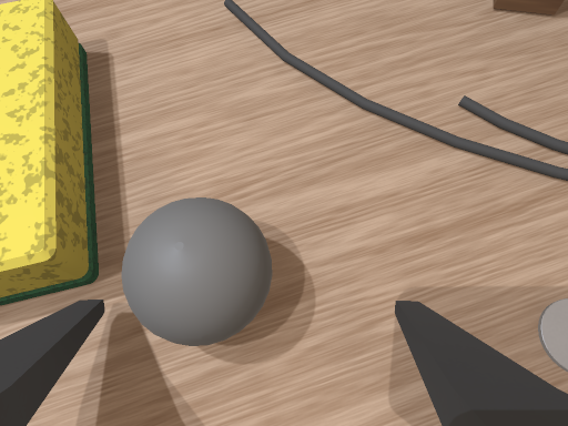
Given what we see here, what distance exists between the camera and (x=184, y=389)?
11.9 cm

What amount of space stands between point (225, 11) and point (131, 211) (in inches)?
3.91

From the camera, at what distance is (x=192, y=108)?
160 millimetres

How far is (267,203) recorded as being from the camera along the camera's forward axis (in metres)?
0.142

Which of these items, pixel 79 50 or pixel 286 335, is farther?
pixel 79 50

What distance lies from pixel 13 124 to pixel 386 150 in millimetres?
122

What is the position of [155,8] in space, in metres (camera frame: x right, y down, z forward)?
(-0.057, -0.091, 0.183)

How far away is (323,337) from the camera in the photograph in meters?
0.123

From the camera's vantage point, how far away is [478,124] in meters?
0.151

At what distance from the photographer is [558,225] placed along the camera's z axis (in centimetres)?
13.4

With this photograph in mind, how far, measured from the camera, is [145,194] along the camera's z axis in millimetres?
145

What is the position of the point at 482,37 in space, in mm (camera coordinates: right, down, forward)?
(81, -72, 167)

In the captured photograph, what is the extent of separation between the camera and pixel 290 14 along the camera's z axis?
0.582 feet

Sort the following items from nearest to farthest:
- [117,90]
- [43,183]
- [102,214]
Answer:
1. [43,183]
2. [102,214]
3. [117,90]

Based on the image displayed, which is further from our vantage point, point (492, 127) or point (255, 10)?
point (255, 10)

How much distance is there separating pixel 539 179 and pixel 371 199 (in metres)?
0.058

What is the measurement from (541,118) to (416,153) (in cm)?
4.9

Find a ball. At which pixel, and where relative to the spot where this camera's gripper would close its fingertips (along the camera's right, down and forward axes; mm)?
(196,271), offset (-10, -14, -27)
